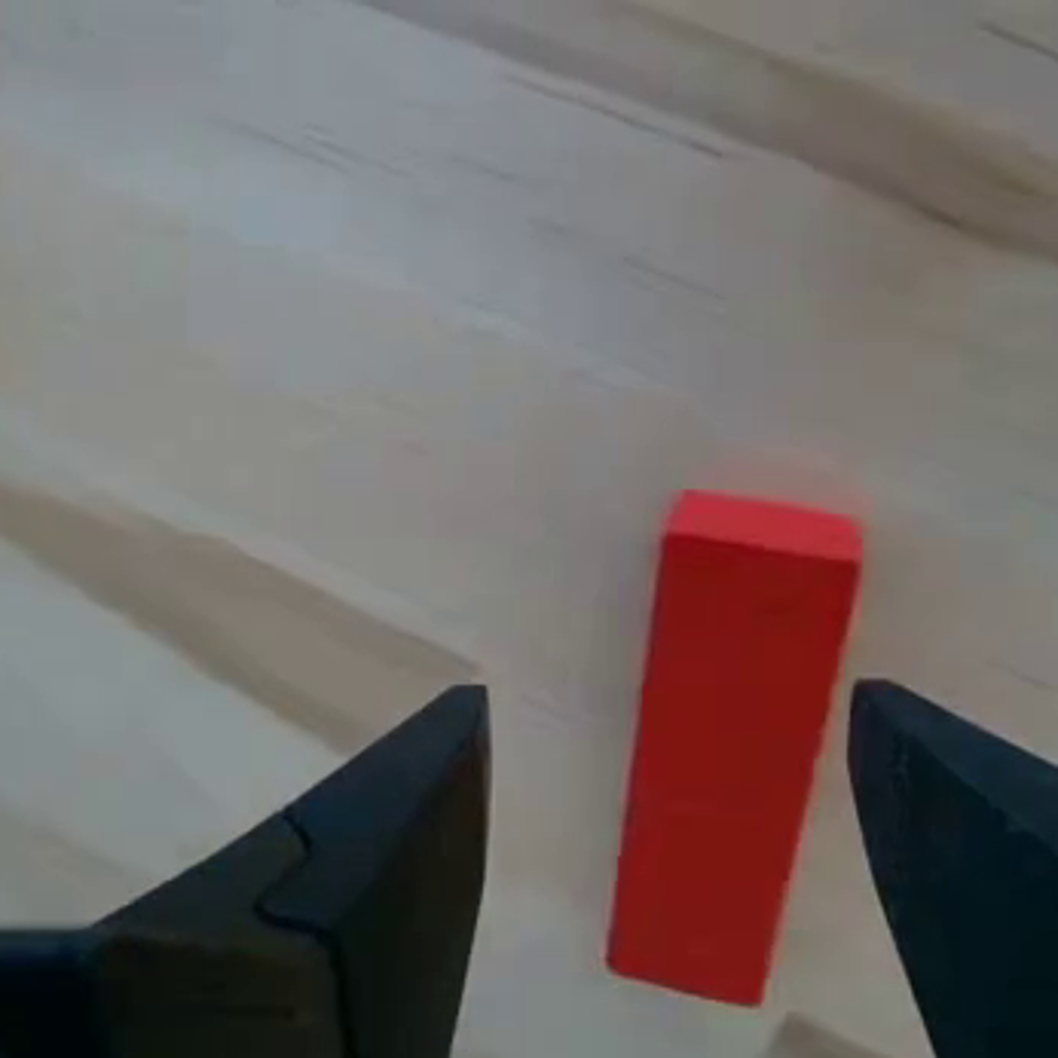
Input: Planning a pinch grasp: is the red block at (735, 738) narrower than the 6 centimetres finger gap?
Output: Yes.
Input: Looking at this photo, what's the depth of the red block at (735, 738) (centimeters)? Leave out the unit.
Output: 13.1
